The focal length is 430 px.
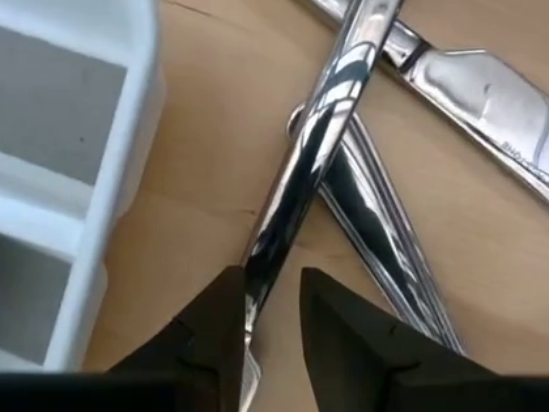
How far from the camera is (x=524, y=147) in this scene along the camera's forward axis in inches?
4.68

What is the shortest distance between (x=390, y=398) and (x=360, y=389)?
0.01m

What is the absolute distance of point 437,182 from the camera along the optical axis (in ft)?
0.40

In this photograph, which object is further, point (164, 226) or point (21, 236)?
point (164, 226)

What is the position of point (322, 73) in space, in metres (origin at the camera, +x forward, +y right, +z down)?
(0.114, 0.012, -0.035)

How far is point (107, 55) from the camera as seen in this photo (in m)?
0.12

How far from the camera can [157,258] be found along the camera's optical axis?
127 millimetres

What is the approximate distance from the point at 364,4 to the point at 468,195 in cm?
5.9

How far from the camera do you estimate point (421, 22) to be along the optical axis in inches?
4.65

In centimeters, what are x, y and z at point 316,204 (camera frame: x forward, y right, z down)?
(12.3, 1.2, 0.0)

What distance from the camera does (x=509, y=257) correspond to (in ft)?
0.41

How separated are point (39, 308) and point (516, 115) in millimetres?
144

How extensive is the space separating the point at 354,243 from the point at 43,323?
0.09 metres

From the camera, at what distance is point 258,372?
0.13 m

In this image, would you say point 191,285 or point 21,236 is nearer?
point 21,236

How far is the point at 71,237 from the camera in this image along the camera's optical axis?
0.11 metres

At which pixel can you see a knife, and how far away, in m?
(526, 117), 0.118 m

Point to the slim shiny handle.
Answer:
(263, 262)
